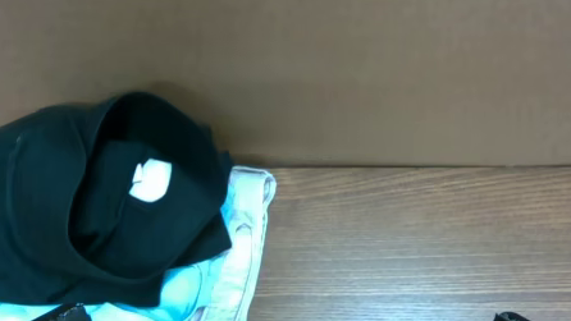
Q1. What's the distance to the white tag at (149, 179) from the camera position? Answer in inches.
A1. Close to 11.7 inches.

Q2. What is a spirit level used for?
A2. A spirit level is used to check whether a surface is perfectly horizontal or vertical.

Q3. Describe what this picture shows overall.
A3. A dark, crumpled piece of fabric with a small white patch lies on top of a light blue and white cloth at the left. They rest on a brown wood-grain surface, most of which is empty on the right. A plain brown panel runs across the top of the view.

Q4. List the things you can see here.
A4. A dark fabric item with a small white patch, a light blue and white cloth, a wood-grain surface, a plain brown panel, and small black tips at the bottom edge.

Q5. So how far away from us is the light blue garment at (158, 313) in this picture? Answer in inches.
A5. 12.4 inches from the camera.

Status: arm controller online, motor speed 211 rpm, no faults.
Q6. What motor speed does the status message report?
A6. The reported motor speed is 211 rpm.

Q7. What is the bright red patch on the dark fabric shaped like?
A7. The patch is white, not red; it's roughly four-sided.

